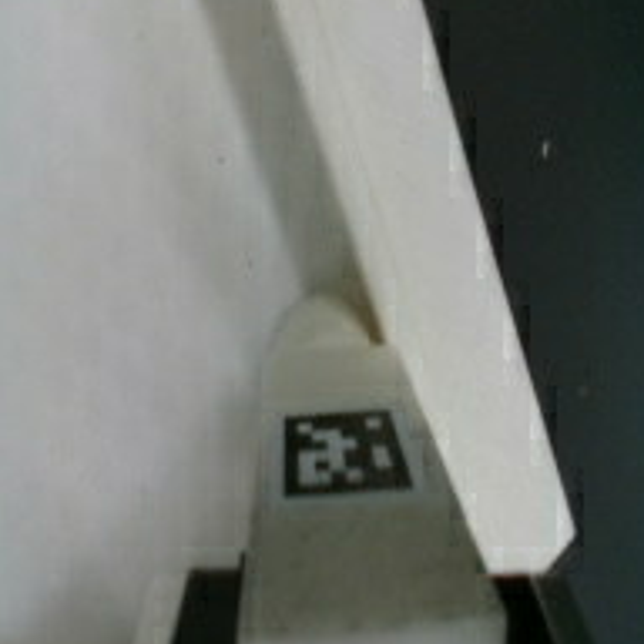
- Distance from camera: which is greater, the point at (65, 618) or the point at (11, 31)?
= point at (65, 618)
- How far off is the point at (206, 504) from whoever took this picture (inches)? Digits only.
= 6.0
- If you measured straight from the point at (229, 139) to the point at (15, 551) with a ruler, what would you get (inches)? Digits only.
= 3.5
